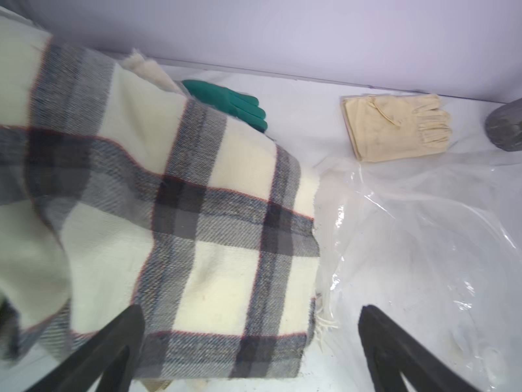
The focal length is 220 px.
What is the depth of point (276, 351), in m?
0.241
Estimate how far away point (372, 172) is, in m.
0.431
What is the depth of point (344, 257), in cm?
37.7
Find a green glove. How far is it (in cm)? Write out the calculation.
Location: (231, 102)
Endpoints: (188, 79), (265, 118)
Span in the image = sqrt((265 - 188)^2 + (118 - 79)^2) = 86 px
Real span ≈ 15.8 cm
Distance from the camera = focal length * real span / span in the image = 220 * 15.8 / 86 = 40.4 cm
